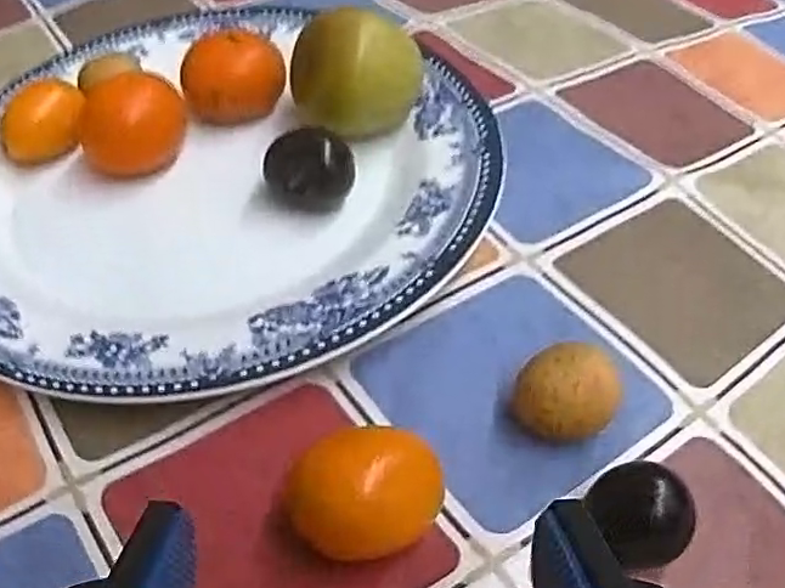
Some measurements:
How wide is the small speckled brown fruit at [565, 396], for grasping purposes, in inches?
Answer:
about 1.1 inches
Estimate how far from the lens the blue-and-white plate at [72, 281] is. [inches]
Answer:
about 9.0 inches
What is the depth value of the small speckled brown fruit at [565, 396], in inches?
Answer:
about 7.0 inches
